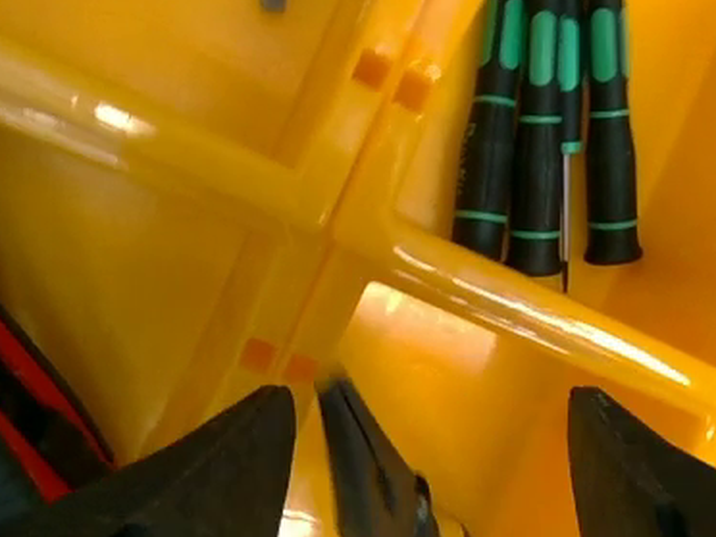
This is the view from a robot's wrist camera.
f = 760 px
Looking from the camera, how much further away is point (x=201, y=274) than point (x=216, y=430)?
11.3 cm
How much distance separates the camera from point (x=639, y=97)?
24.5 cm
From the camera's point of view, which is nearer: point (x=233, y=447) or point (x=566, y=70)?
Point (x=233, y=447)
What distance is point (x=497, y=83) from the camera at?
22.3 cm
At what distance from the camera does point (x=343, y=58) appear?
15.7 cm
